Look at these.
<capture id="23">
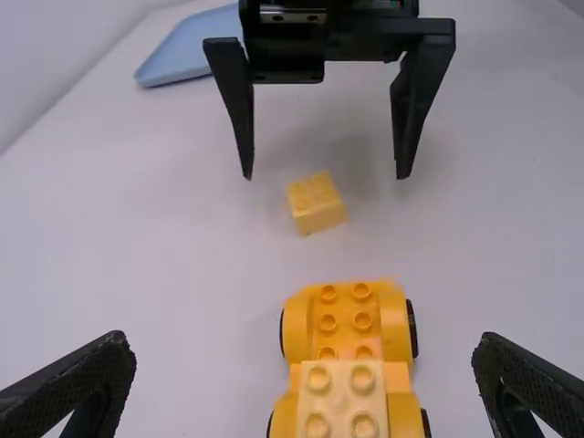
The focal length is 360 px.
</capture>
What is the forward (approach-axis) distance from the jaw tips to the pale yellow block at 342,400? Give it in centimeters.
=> Approximately 1.6 centimetres.
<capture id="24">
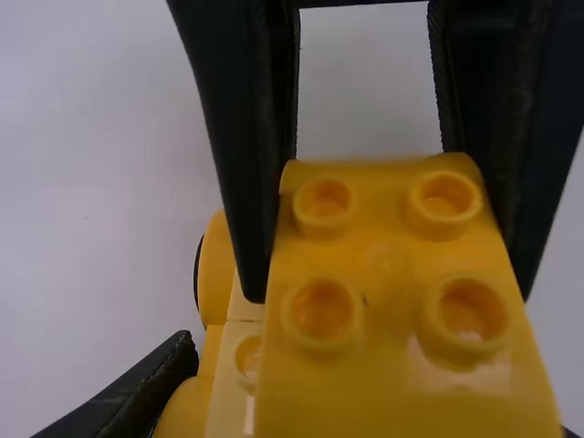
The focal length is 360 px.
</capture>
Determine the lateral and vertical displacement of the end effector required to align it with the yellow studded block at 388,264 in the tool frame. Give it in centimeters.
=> 1.3 centimetres right, 4.3 centimetres up.
